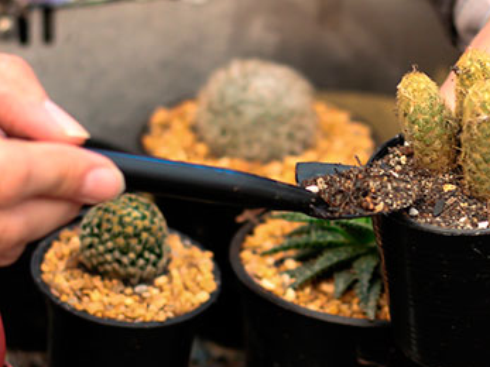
Query: What distance separates the black plastic spoon near [222, 184] from the black nursery pot near [469, 285]? (in cm)
Result: roughly 10.8 centimeters
